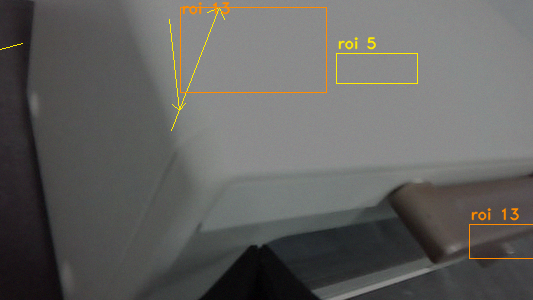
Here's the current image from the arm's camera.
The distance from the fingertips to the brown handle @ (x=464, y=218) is 75 mm.
